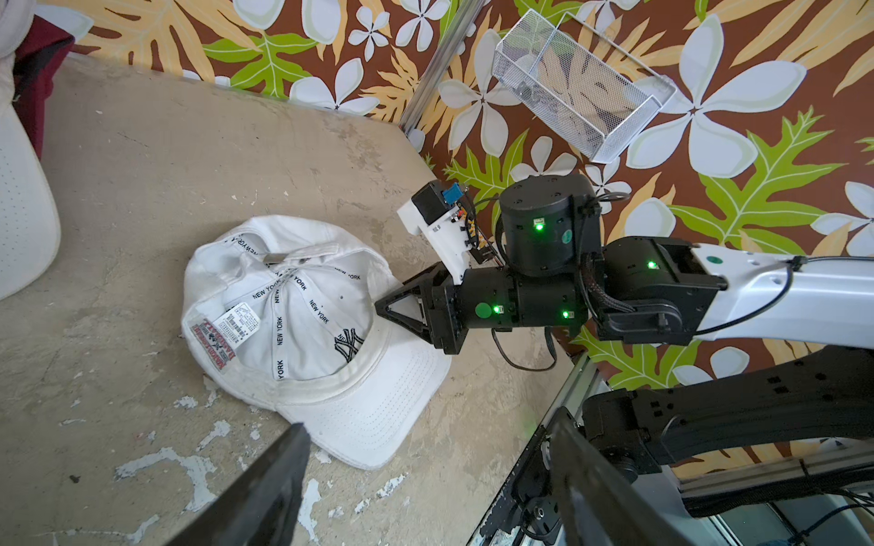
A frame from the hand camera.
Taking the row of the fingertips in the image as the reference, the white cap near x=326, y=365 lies above it.
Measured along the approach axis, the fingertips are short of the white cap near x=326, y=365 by 19.2 centimeters.
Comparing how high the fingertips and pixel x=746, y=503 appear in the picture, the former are higher.
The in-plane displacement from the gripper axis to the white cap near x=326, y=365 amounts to 11.8 centimeters to the left and 15.1 centimeters down.
